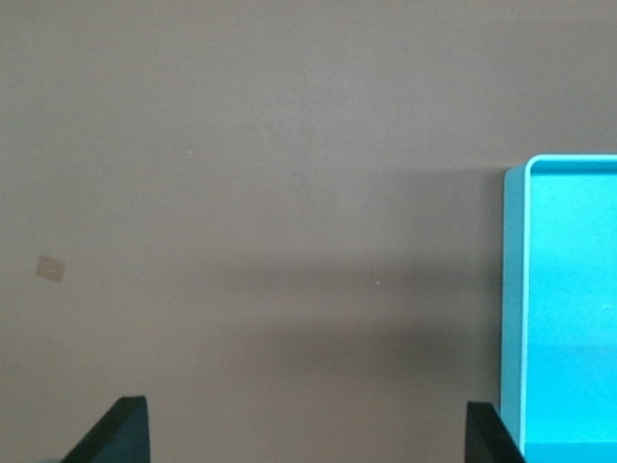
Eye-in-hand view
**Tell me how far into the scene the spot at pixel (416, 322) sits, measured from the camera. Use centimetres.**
57.6cm

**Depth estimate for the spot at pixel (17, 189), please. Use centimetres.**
60.0cm

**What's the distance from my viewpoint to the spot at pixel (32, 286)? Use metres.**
0.609m

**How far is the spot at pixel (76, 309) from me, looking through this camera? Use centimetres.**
60.7cm

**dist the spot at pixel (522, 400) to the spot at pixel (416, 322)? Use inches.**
5.4in

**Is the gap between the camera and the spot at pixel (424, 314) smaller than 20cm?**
No

